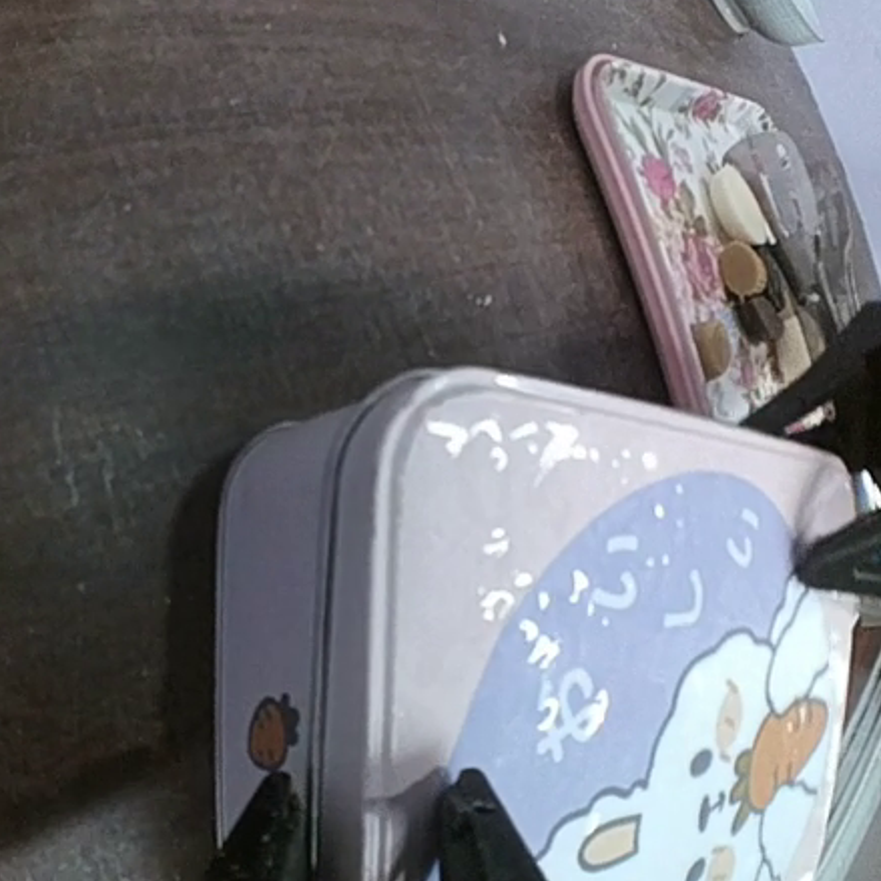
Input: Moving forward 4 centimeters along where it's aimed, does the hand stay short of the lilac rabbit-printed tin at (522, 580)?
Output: nope
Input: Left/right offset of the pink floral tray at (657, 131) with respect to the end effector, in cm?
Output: right: 12.6 centimeters
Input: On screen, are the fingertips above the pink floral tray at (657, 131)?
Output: nope
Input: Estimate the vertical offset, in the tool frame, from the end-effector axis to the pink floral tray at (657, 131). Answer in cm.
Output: up: 11.0 centimeters
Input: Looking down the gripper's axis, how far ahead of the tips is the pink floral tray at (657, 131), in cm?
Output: approx. 23.0 centimeters
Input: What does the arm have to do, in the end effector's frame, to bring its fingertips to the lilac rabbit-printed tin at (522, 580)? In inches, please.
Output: right: 0.9 inches, then up: 1.0 inches, then forward: 0.9 inches
